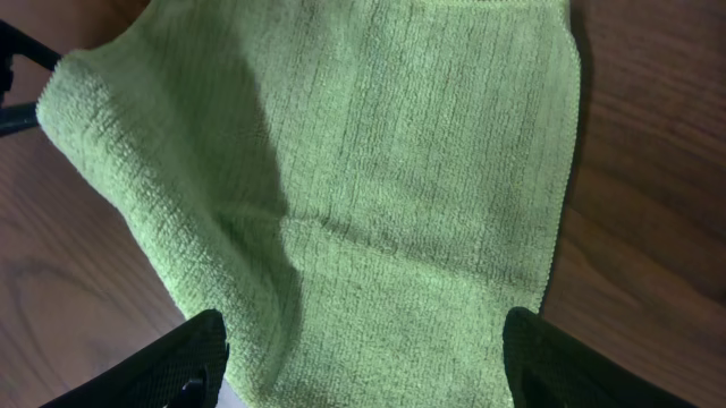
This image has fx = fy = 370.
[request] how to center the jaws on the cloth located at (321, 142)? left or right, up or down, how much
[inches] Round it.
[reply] 1 to the left / 0 up
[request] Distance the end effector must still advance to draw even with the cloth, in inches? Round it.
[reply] 6
